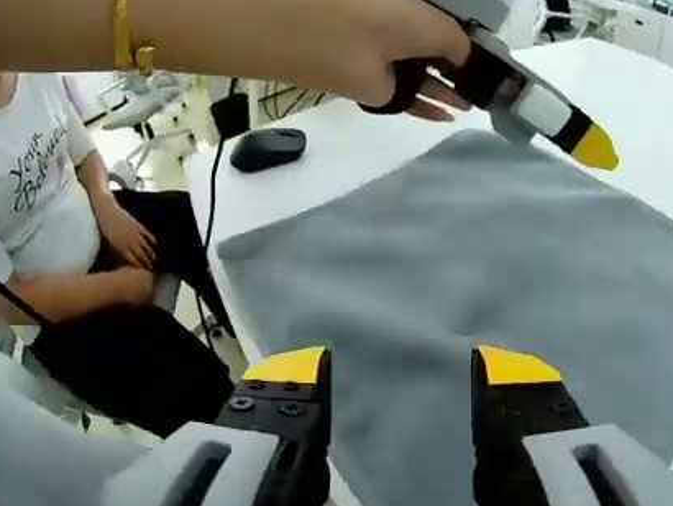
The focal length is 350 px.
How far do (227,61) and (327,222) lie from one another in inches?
8.05

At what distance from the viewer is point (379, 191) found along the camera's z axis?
34.1 cm

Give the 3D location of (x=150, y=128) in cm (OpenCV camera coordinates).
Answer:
(-142.8, -84.1, 220.3)

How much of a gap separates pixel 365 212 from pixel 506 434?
27.2 centimetres

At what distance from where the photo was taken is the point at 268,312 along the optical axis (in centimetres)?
26.6

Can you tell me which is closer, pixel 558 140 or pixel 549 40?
pixel 558 140

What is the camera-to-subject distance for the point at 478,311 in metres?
0.23

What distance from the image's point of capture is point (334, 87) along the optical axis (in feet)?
0.50

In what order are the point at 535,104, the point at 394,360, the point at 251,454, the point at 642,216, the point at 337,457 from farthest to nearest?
the point at 642,216
the point at 394,360
the point at 337,457
the point at 535,104
the point at 251,454

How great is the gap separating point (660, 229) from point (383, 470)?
0.32 metres

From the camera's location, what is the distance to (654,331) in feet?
0.56

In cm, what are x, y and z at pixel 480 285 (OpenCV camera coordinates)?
(10.6, 2.6, 24.4)

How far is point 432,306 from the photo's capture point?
0.792 ft

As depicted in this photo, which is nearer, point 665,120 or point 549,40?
point 665,120

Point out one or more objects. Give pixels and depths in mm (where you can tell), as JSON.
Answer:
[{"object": "gold bracelet", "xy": [122, 2]}, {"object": "dark computer mouse", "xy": [270, 147], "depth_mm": 396}, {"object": "grey towel", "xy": [508, 273], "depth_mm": 245}, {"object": "white printed T-shirt", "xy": [32, 216]}]

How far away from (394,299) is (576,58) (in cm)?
78.1

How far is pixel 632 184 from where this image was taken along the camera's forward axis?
10.82 inches

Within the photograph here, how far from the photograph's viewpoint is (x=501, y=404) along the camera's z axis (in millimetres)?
75
